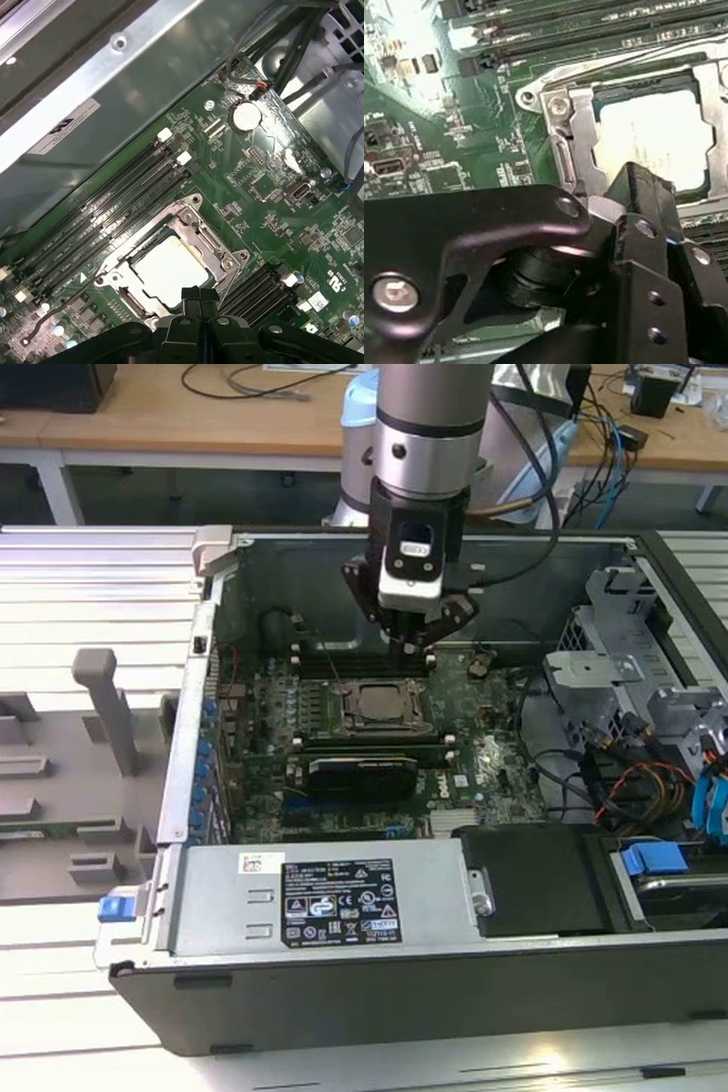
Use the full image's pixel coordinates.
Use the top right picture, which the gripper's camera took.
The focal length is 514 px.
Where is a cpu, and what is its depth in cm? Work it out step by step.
Location: (648, 136)
Endpoints: (597, 130), (713, 142)
Size in the image = sqrt((713 - 597)^2 + (142 - 130)^2) = 117 px
Actual size ≈ 4.9 cm
Depth = focal length * actual size / size in the image = 514 * 4.9 / 117 = 21.5 cm
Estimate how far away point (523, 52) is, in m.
0.202
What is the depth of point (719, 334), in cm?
9.7
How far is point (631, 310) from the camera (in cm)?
8.6
